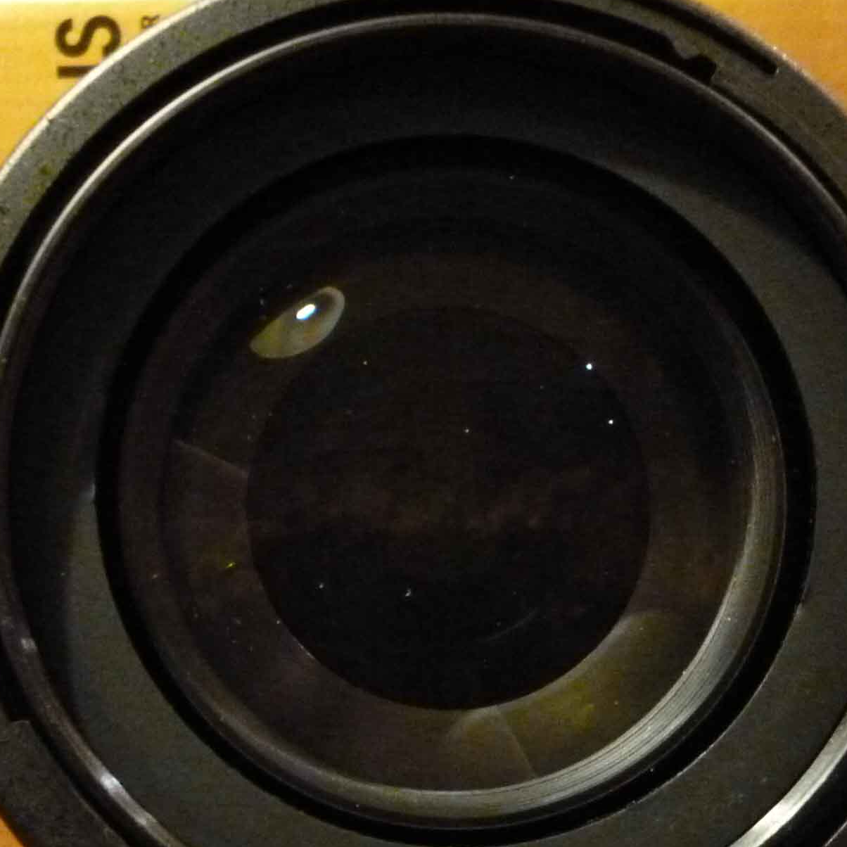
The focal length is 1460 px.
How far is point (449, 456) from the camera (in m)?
0.11
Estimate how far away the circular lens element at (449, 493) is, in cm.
11.8
